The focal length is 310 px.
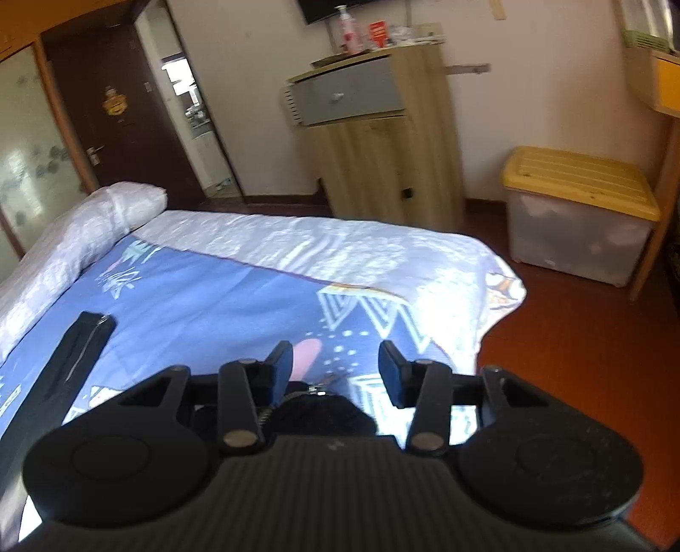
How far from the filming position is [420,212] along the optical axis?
37.24 inches

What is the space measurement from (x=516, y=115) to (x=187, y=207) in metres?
2.555

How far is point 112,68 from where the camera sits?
171.1 cm

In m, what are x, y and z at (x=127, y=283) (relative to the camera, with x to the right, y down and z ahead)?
(-0.419, 0.021, 0.553)

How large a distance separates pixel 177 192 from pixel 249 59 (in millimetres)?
1455

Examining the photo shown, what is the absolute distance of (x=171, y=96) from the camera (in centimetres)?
232.8

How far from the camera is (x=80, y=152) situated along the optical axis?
1.572 meters

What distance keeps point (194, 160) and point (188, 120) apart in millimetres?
423

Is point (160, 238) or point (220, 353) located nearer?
point (220, 353)

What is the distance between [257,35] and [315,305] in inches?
64.62

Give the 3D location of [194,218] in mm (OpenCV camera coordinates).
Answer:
(-349, -137, 744)

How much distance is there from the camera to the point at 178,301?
433 millimetres

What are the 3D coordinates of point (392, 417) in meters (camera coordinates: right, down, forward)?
(0.041, 0.100, 0.202)

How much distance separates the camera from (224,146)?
6.589ft

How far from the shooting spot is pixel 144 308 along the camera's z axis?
0.453m

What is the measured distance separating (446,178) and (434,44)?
489 millimetres

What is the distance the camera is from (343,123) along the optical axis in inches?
35.30

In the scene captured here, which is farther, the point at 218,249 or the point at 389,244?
the point at 218,249

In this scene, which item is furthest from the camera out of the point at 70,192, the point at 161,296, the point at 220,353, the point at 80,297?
the point at 70,192

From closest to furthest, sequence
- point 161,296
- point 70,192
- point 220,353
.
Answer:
point 220,353 → point 161,296 → point 70,192

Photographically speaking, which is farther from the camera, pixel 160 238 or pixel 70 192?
pixel 70 192

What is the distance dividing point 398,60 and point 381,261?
2.214 feet

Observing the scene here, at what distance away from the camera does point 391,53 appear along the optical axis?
2.198ft
